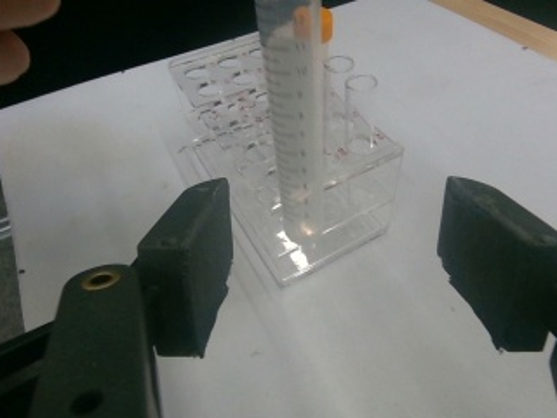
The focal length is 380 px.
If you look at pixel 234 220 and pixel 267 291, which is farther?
pixel 234 220

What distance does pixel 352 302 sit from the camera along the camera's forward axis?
216 mm

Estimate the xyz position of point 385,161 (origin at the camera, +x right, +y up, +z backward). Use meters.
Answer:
(0.055, 0.025, -0.191)

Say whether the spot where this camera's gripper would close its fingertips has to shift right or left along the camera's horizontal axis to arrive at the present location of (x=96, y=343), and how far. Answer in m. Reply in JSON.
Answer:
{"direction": "left", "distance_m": 0.045}

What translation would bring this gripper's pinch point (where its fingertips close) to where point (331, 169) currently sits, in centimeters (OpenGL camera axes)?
(0.9, 2.6, -7.6)

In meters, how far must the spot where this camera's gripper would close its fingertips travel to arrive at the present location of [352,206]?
0.13

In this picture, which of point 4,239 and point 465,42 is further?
point 4,239

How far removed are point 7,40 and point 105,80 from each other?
27.3cm

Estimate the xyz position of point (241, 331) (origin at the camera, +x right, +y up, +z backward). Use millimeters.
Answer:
(-20, -68, -212)

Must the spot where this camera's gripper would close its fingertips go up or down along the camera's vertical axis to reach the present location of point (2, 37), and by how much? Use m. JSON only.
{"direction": "up", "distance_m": 0.066}

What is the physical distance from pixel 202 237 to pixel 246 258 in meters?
0.16

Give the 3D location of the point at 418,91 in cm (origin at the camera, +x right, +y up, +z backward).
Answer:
(13.1, 10.9, -34.2)

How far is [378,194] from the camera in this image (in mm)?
262

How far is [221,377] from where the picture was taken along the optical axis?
0.647 feet

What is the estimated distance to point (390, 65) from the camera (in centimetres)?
37.4

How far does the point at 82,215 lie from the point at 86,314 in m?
0.24

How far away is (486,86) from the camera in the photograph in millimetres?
340

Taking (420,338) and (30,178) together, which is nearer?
(420,338)

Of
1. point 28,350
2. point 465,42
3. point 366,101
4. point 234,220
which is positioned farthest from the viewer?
point 465,42

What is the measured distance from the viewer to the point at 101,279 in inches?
2.89

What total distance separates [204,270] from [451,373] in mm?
163

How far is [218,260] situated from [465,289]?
5.9 cm

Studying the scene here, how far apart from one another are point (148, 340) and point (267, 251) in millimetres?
183

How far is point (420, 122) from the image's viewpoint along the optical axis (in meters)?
0.31

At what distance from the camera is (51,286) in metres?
0.24

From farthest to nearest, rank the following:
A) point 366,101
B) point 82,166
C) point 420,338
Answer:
point 82,166
point 420,338
point 366,101

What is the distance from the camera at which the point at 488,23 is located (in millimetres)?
457
